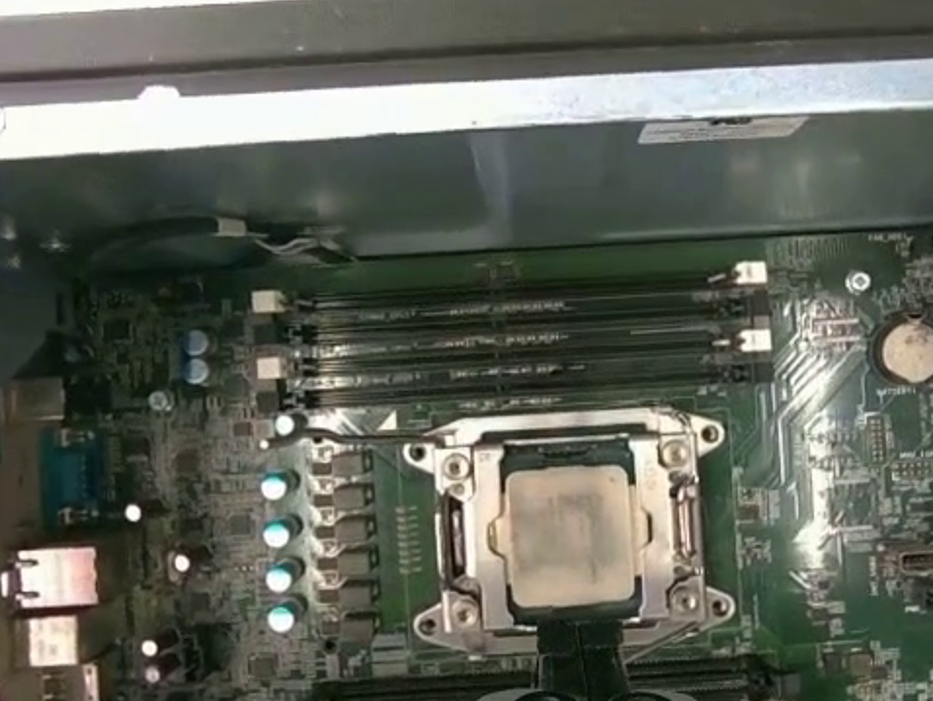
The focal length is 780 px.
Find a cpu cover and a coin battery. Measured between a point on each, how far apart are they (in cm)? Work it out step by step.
Cpu cover: pixel (461, 545), depth ≈ 24.3 cm
Coin battery: pixel (908, 350), depth ≈ 24.5 cm
Gap across the image ≈ 15.4 cm
Depth gap = 24.5 − 24.3 = 0.2 cm
Distance = √(gap across the image² + depth gap²) = √(15.4² + 0.2²) = 15.4 cm
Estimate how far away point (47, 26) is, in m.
0.10
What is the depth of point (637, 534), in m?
0.24
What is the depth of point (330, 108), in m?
0.10
